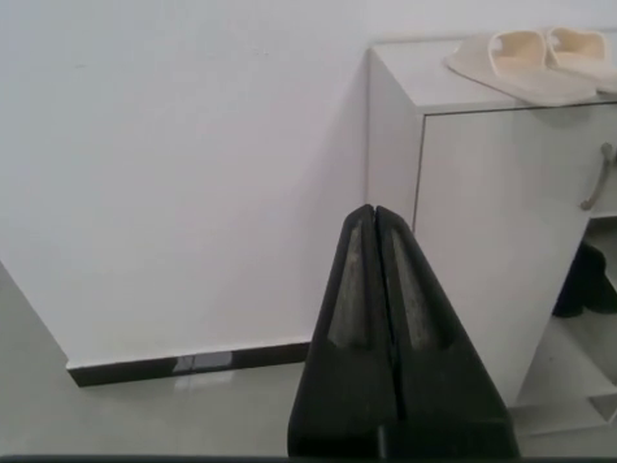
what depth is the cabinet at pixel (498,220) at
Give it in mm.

roughly 514 millimetres

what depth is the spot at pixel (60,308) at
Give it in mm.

roughly 934 millimetres

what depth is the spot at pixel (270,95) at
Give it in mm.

roughly 684 millimetres

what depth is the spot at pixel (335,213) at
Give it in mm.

roughly 826 millimetres

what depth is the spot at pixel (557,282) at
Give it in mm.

roughly 595 millimetres

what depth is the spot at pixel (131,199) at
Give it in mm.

roughly 784 millimetres

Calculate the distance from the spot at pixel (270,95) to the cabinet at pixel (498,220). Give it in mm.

roughly 395 millimetres

